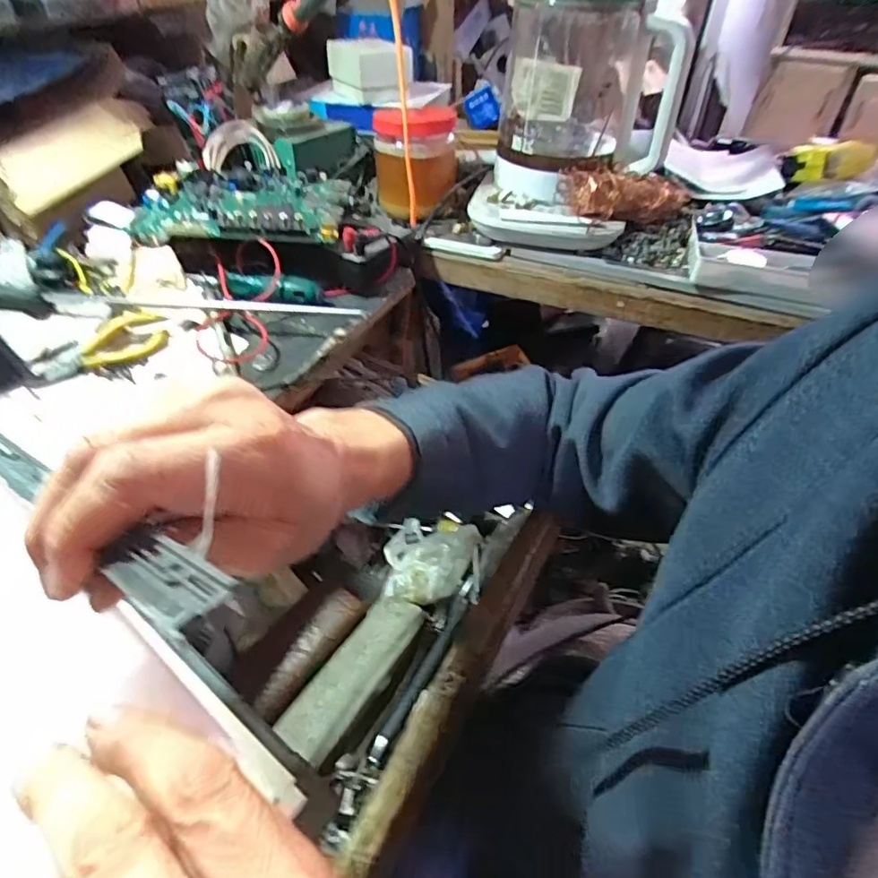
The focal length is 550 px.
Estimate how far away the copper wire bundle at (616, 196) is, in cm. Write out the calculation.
Edges: (557, 186), (690, 201)
True size parallel to the image plane ≈ 14.2 cm
Apparent size = sqrt((690 - 557)^2 + (201 - 186)^2) = 134 px
Distance from the camera = focal length * true size / apparent size = 550 * 14.2 / 134 = 58.3 cm
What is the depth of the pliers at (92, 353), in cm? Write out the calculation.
Edges: (31, 368), (169, 334)
True size parallel to the image plane ≈ 12.2 cm
Apparent size = sqrt((169 - 31)^2 + (368 - 334)^2) = 142 px
Distance from the camera = focal length * true size / apparent size = 550 * 12.2 / 142 = 47.3 cm
